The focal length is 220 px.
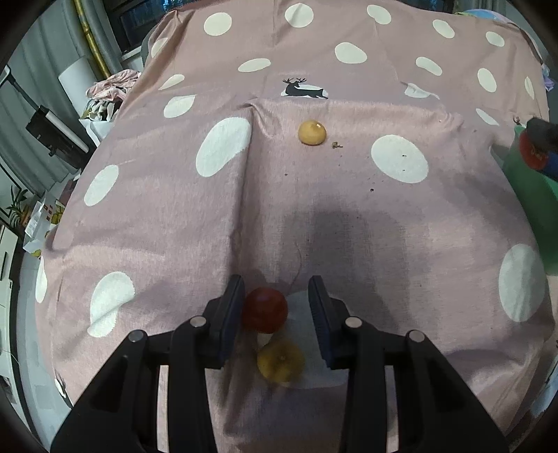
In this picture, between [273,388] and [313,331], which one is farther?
[313,331]

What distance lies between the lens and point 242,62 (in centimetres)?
35.4

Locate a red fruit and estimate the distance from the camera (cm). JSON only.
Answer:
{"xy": [265, 309], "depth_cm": 11.2}

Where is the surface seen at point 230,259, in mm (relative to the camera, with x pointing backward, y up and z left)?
(-121, -18, 29)

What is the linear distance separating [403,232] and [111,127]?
640mm

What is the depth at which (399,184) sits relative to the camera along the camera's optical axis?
17.2cm

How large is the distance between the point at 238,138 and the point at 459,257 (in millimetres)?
218

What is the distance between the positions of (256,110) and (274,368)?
0.224 meters

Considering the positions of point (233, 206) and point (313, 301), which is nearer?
point (313, 301)

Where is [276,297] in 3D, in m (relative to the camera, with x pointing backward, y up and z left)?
(-0.118, -0.040, 0.002)

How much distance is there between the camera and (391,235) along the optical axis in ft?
0.487

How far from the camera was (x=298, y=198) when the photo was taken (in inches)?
6.83

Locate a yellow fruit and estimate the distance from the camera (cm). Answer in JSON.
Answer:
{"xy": [281, 361], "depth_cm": 9.6}

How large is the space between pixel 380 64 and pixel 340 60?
0.081 m

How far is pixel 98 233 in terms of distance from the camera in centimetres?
17.3

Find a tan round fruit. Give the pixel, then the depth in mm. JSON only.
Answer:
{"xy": [312, 132], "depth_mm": 191}

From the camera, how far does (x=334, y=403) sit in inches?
3.61

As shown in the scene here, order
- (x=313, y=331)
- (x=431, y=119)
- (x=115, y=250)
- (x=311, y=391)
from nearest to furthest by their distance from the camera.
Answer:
(x=311, y=391) → (x=313, y=331) → (x=115, y=250) → (x=431, y=119)

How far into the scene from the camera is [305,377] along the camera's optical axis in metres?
0.104

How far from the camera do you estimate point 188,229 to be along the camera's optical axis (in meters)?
0.160
